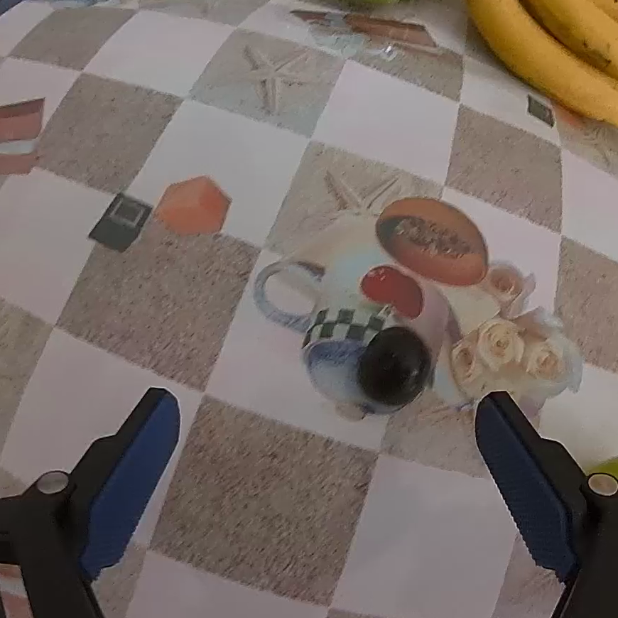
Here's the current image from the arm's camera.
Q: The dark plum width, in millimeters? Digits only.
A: 28
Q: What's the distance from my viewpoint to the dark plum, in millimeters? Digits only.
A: 138
